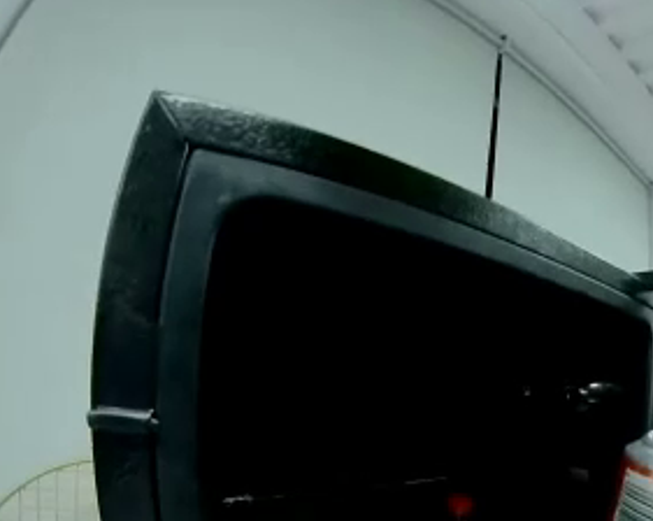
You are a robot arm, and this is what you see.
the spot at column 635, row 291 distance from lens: 20 cm
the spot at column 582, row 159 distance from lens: 169 cm
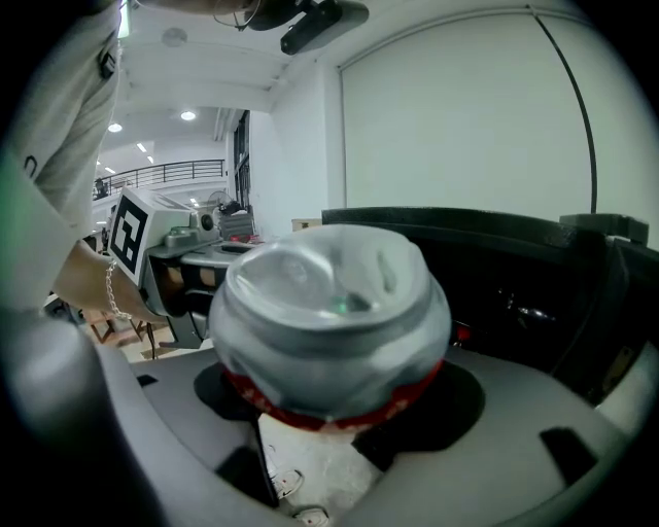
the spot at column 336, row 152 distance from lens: 118 cm
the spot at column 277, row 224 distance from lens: 217 cm
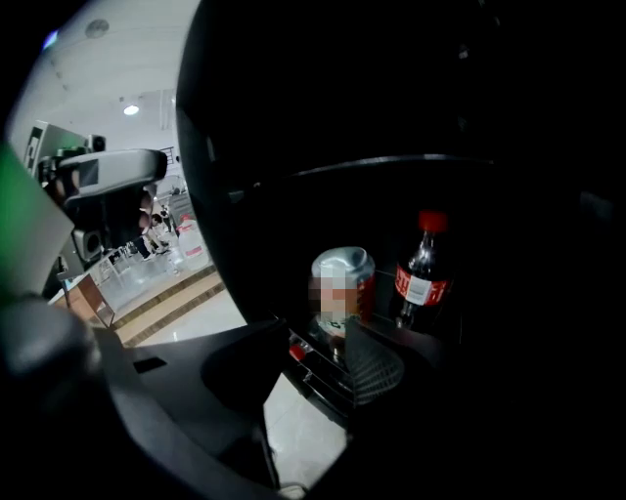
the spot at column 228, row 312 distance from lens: 111 cm
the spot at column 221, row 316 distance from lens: 106 cm
